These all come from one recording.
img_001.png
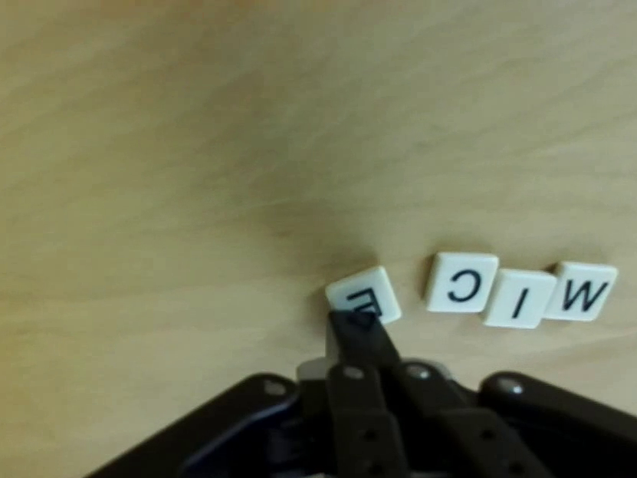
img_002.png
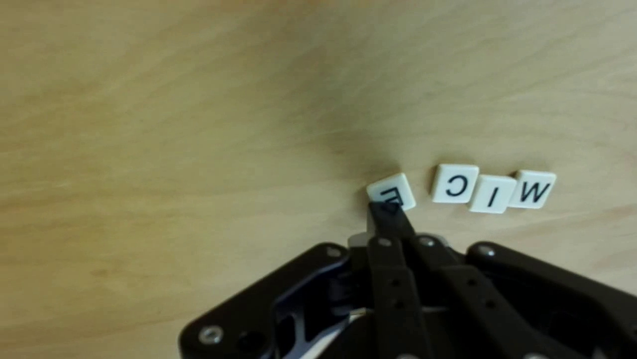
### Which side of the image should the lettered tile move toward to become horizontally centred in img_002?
left

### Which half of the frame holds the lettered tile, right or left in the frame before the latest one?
right

